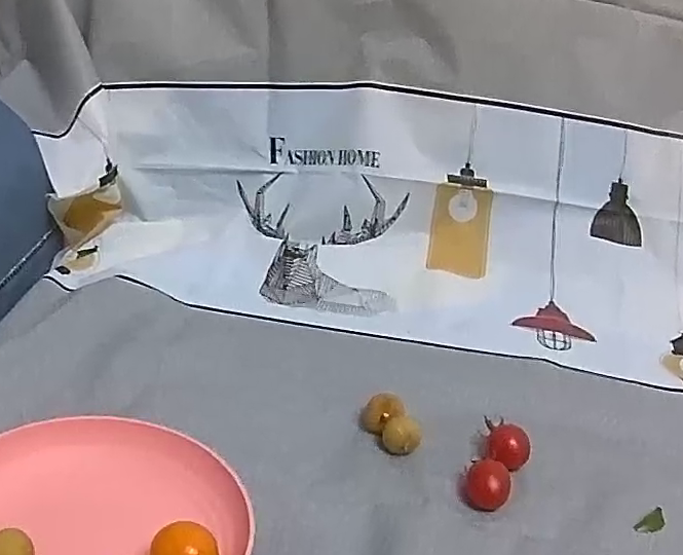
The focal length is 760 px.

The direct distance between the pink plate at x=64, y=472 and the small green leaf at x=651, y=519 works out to 0.40 meters.
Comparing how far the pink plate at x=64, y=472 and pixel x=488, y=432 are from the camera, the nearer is the pink plate at x=64, y=472.
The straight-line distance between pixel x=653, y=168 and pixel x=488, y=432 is 0.39 meters.
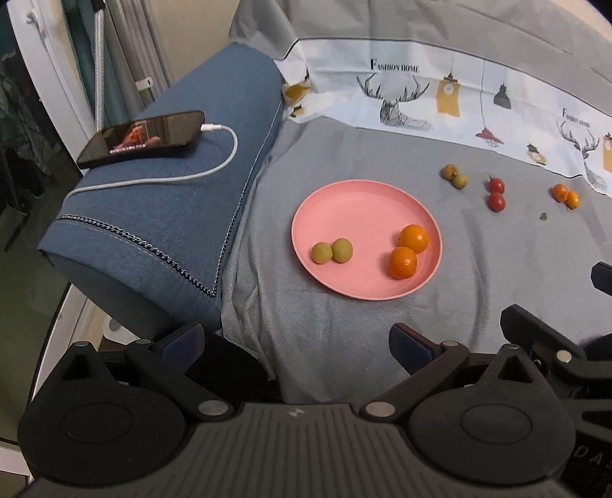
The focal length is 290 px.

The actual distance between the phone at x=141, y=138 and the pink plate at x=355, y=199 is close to 0.31 meters.
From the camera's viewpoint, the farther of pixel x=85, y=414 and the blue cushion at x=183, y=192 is the blue cushion at x=183, y=192.
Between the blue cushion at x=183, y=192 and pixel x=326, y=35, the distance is 0.56 meters.
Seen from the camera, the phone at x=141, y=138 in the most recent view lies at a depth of 0.27 meters.
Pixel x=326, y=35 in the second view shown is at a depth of 0.52 meters.
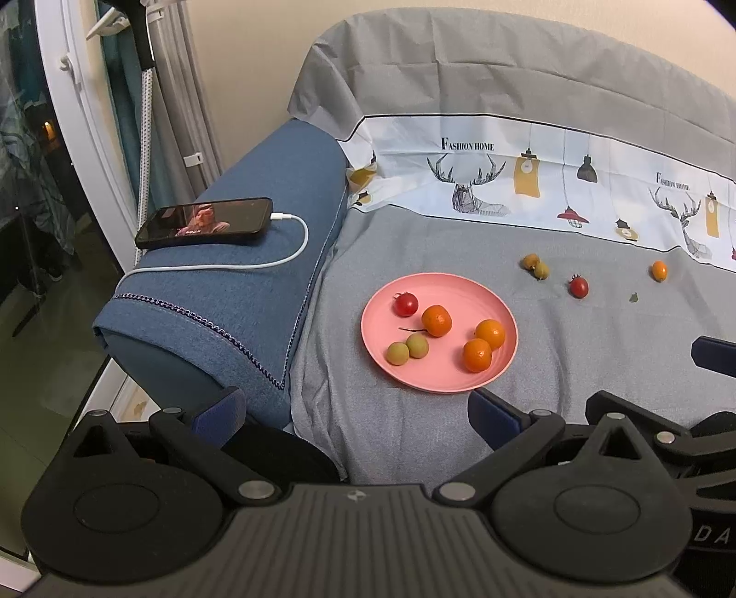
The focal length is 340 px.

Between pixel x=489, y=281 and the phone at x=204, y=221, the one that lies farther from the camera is pixel x=489, y=281.
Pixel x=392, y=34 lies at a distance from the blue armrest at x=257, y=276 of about 0.65 meters.
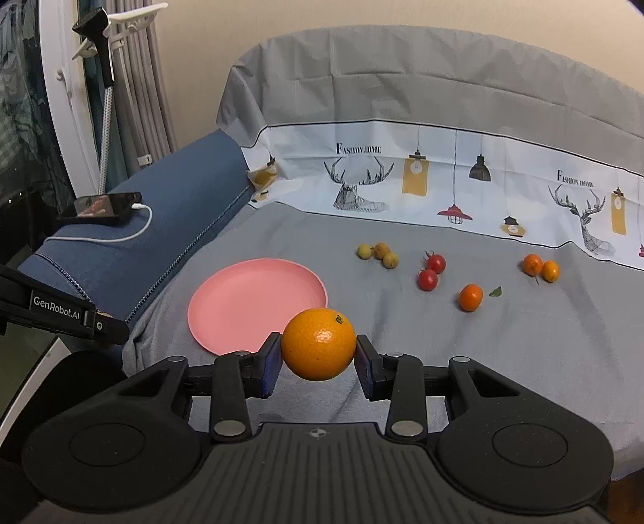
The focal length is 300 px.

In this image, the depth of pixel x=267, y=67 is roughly 0.66 meters.
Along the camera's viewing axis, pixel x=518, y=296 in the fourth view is 0.42 meters out.
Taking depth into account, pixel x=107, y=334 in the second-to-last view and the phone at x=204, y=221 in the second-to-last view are 0.17 meters apart.
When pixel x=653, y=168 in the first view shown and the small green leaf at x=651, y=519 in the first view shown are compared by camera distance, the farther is pixel x=653, y=168 in the first view shown.
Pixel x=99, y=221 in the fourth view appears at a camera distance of 0.36 meters.
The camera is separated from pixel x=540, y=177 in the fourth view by 0.60 meters.
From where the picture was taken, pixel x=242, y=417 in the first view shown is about 0.55 meters away.
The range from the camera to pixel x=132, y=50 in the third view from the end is 0.54 meters.
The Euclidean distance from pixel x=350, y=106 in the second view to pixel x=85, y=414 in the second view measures 0.70 meters.
